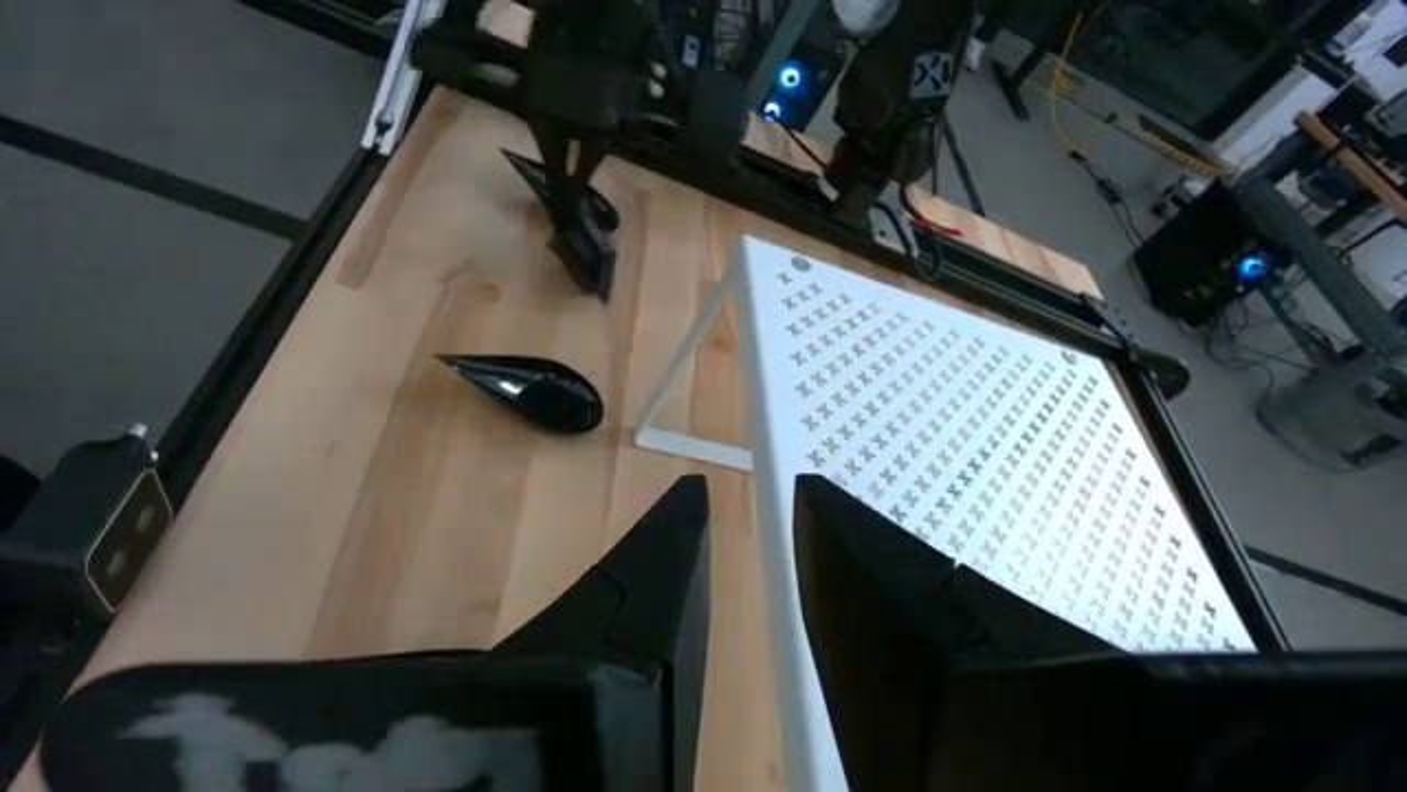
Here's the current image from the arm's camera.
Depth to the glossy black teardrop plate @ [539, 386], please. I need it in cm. Around 39.8 centimetres.
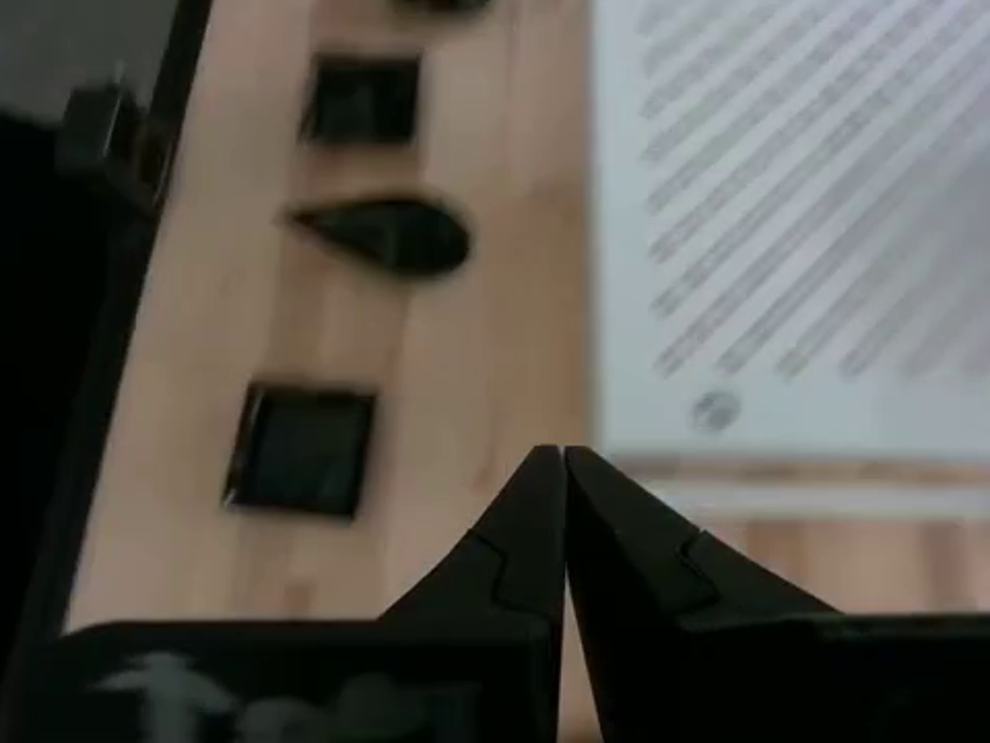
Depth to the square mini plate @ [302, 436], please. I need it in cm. Around 31.1 centimetres.
